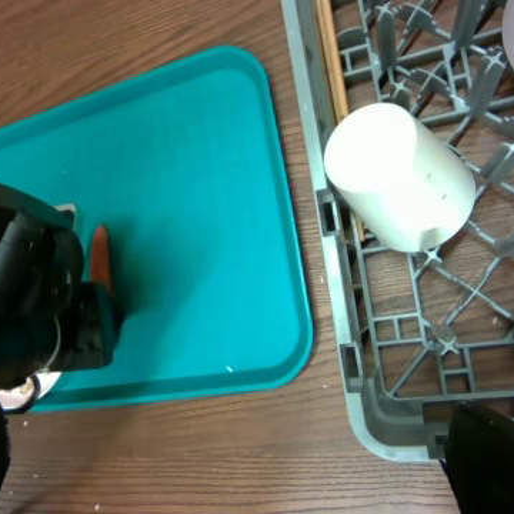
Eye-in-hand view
How far to go forward till I'm level with the teal plastic tray at <154, 152>?
a: 30.5 in
b: 129.4 in
c: 14.8 in
d: 62.8 in
c: 14.8 in
How far left or right of the fingertips is the teal plastic tray at <154, 152>?
a: right by 2.8 in
b: left by 2.8 in
b: left by 2.8 in
